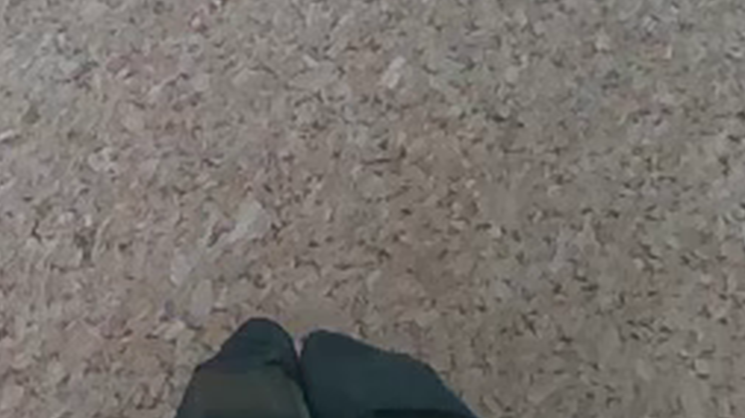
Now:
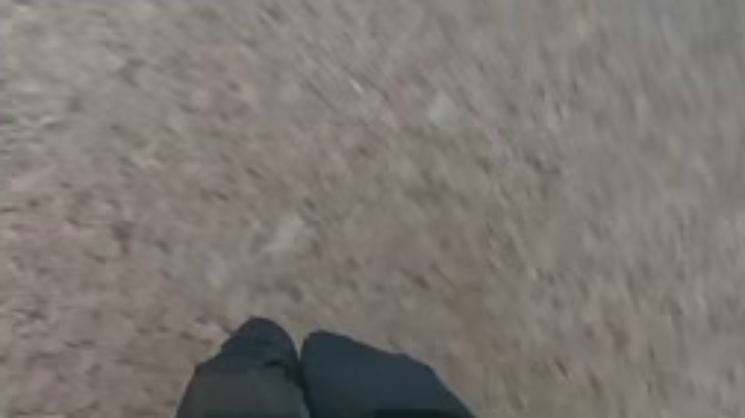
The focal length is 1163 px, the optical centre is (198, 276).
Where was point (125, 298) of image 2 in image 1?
[89, 306]
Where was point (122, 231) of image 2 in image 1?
[83, 238]
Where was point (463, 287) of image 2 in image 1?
[426, 253]
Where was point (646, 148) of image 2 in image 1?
[608, 87]
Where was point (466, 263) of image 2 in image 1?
[428, 229]
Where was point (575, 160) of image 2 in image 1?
[536, 108]
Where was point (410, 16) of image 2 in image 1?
out of view
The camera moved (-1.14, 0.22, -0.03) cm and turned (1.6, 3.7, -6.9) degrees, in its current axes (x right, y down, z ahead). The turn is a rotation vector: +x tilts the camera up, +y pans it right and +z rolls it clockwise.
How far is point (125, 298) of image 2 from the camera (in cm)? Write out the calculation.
Match in image 1: (89, 306)
Lens distortion: small
Without the rotation = (89, 306) rotated by (-1.6, -3.7, 6.9) degrees = (8, 321)
Parallax in x = 8 − 125 = -117 px
Pixels from centre = 8 − 198 = -190 px
Depth = (focal length × move right − pixels from centre × move ahead) / parallax = (1163 × (-1.14) − (-190) × (-0.03)) / (-117) = (-1325.82 − 5.7) / (-117) = -1331.52 / (-117) = 11.4 cm
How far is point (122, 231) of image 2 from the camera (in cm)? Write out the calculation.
Match in image 1: (83, 238)
Lens distortion: small
Without the rotation = (83, 238) rotated by (-1.6, -3.7, 6.9) degrees = (10, 252)
Parallax in x = 10 − 122 = -112 px
Pixels from centre = 10 − 198 = -188 px
Depth = (focal length × move right − pixels from centre × move ahead) / parallax = (1163 × (-1.14) − (-188) × (-0.03)) / (-112) = (-1325.82 − 5.64) / (-112) = -1331.46 / (-112) = 11.9 cm
